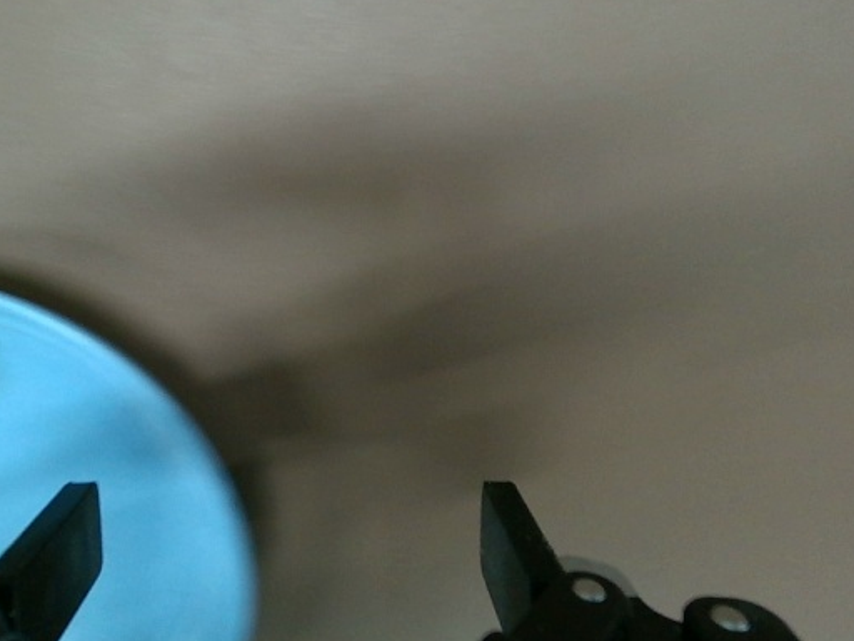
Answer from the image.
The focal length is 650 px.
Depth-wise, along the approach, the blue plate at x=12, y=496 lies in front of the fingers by 4 cm.
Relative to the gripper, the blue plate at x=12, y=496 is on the left.
